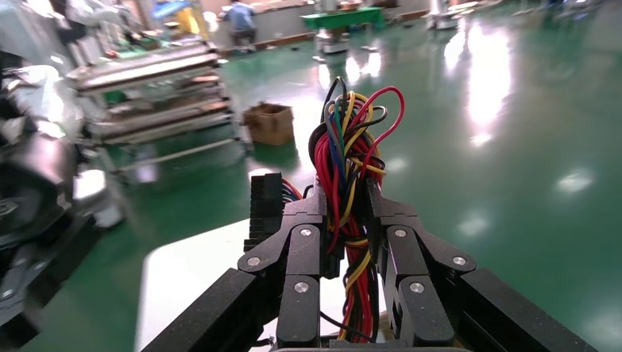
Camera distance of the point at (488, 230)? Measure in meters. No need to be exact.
~1.9 m
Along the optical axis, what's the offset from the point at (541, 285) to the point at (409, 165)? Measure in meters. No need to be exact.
~1.0 m
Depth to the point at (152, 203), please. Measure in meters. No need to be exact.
~2.6 m
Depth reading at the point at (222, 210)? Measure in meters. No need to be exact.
~2.4 m
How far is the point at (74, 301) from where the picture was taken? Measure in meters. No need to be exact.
~1.9 m
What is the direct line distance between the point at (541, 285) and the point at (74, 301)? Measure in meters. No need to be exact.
~2.4 m
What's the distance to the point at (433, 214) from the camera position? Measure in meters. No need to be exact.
~2.1 m
